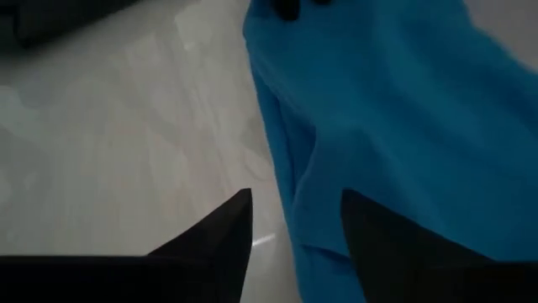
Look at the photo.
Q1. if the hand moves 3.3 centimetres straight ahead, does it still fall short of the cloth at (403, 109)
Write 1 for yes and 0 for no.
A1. 1

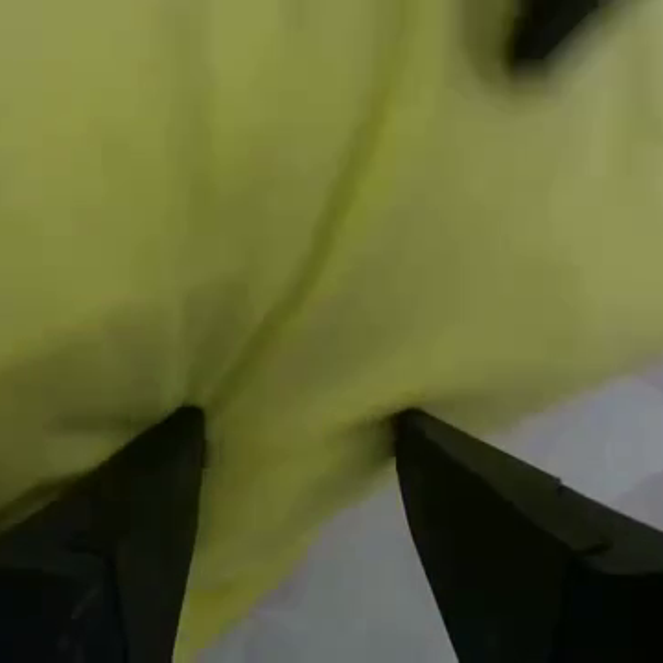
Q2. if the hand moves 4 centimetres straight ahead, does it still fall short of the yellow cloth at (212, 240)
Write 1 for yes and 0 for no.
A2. 0

